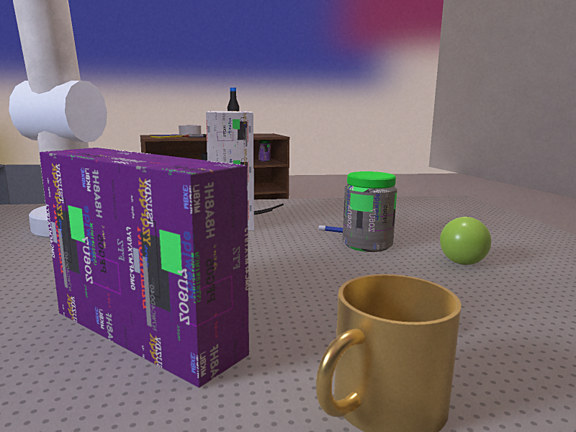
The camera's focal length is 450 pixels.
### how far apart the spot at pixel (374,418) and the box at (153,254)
~7.9 in

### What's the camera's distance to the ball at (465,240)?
~23.3 in

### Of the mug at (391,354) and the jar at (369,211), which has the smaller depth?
The mug

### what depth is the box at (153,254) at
~13.8 in

